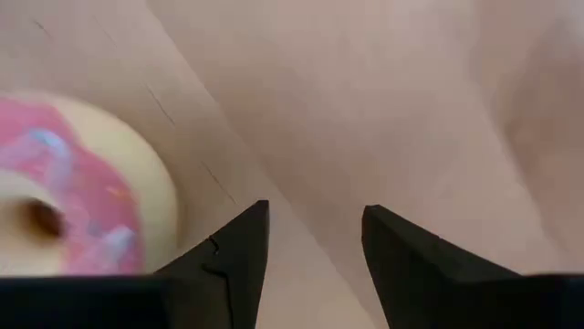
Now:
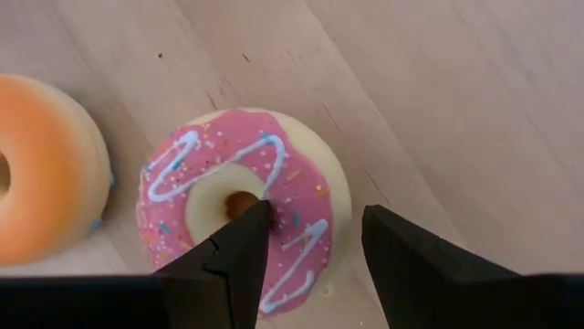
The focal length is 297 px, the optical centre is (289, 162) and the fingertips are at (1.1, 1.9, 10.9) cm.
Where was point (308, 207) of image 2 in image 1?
[101, 214]
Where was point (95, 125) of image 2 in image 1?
out of view
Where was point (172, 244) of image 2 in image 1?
out of view
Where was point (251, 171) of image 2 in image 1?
[19, 173]
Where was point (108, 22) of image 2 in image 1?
out of view
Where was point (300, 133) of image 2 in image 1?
[90, 127]
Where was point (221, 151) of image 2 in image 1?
out of view
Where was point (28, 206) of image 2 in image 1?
out of view
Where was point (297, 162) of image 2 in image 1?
[83, 161]
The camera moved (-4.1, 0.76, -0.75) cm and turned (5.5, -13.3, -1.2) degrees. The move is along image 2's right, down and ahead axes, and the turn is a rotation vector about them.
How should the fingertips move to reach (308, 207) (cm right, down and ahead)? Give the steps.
In image 1: (101, 214)
Lens distortion: small
With the camera's turn undone = (101, 214) rotated by (-5.5, 13.3, 1.2) degrees = (183, 234)
Shift in x = 183 − 308 = -125 px
Pixels from centre = 183 − 289 = -106 px
Depth = (focal length × move right − pixels from centre × move ahead) ÷ shift = (297 × (-4.1) − (-106) × (-0.75)) ÷ (-125) = (-1217.7 − 79.5) ÷ (-125) = -1297.2 ÷ (-125) = 10.4 cm
Right of the camera = (x − centre x) × depth ÷ focal length = (308 − 289) × 10.4 ÷ 297 = 0.7 cm
Down from the camera = (y − centre y) × depth ÷ focal length = (207 − 162) × 10.4 ÷ 297 = 1.6 cm
From the fingertips = (right, down, depth) − fingertips = (0.7, 1.6, 10.4) − (1.1, 1.9, 10.9) = (-0.4, -0.3, -0.5) cm
Between the fingers? yes
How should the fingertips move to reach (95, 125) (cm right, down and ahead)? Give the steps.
In image 1: out of view, so can't triangulate
Estimated depth ≈ 13.4 cm
Right of the camera ≈ -8.9 cm
Down from the camera ≈ -1.7 cm
From the fingertips = (right, down, depth) − fingertips = (-8.9, -1.7, 13.4) − (1.1, 1.9, 10.9) = (-10.0, -3.6, 2.5) cm
Between the fingers? no
